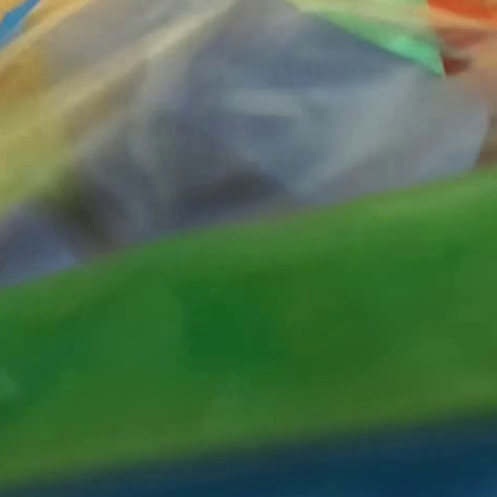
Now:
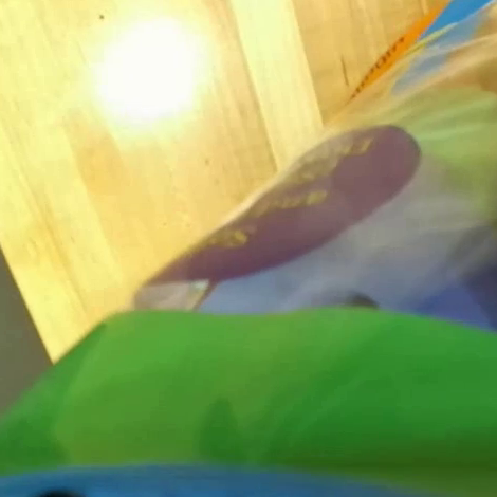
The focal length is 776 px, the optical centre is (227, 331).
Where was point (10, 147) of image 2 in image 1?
out of view
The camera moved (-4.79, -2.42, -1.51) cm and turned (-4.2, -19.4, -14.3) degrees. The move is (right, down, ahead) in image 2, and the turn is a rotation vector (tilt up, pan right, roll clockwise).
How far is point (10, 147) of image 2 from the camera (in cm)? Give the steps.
Match in image 1: out of view, so can't triangulate
Depth ≈ 40.8 cm
